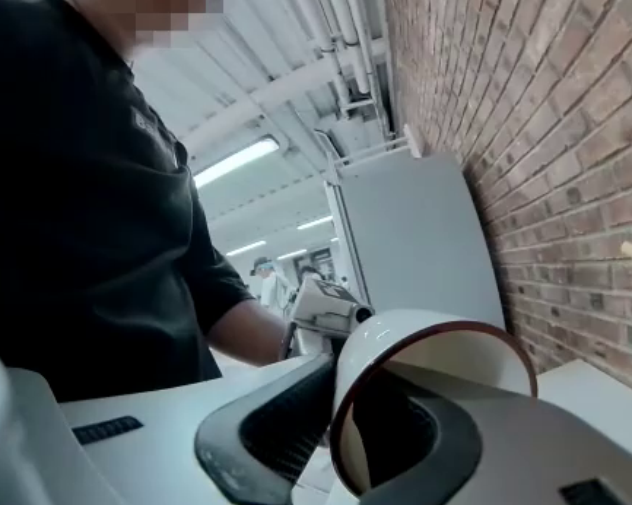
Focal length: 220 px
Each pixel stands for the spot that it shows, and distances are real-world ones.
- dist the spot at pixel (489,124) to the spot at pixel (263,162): 3.0 m
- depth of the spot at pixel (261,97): 1.7 m
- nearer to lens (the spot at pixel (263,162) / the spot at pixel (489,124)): The spot at pixel (489,124)
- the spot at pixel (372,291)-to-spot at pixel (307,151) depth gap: 2.1 m
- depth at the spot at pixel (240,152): 2.0 m
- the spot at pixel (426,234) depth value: 0.8 m
